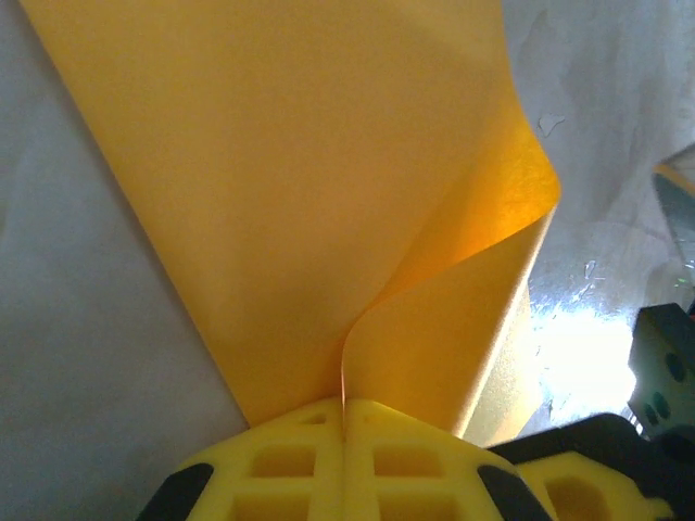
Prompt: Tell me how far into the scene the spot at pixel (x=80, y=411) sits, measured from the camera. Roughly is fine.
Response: 6 centimetres

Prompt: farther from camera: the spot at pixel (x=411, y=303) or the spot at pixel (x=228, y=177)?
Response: The spot at pixel (x=411, y=303)

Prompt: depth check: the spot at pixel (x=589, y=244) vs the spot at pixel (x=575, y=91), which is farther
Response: The spot at pixel (x=589, y=244)

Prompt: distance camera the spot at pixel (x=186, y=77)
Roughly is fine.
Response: 6 centimetres

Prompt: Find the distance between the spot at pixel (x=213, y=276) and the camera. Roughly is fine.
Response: 7 centimetres

